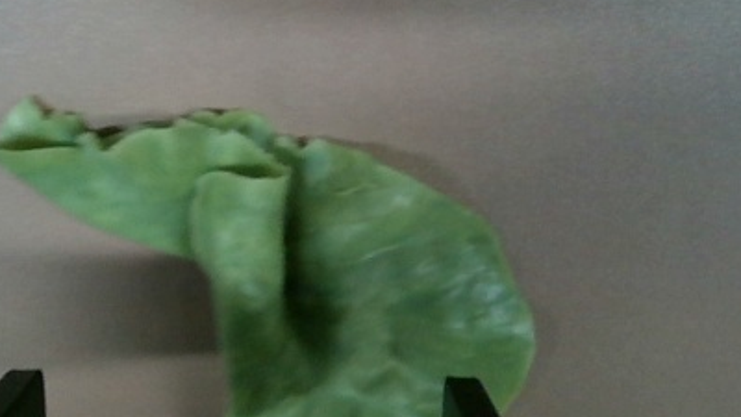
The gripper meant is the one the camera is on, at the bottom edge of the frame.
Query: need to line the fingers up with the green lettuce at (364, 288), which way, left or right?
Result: Looks like right.
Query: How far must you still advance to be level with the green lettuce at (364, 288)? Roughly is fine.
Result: 0.02 meters ahead.
